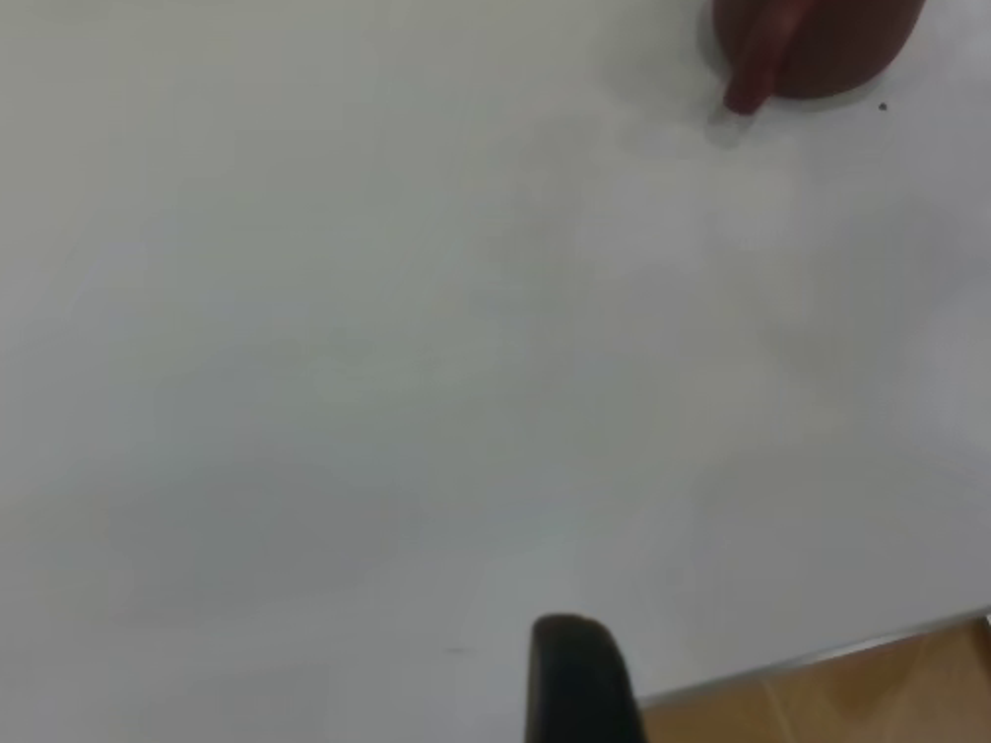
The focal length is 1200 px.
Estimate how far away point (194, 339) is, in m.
0.549
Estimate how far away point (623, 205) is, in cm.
57.6
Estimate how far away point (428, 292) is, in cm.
55.8
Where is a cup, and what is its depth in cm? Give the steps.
Location: (822, 20)
Endpoints: (712, 27), (913, 27)
Size in the image = 913 - 712 = 201 px
Actual size ≈ 9.1 cm
Distance from the camera = focal length * actual size / size in the image = 1200 * 9.1 / 201 = 54.3 cm
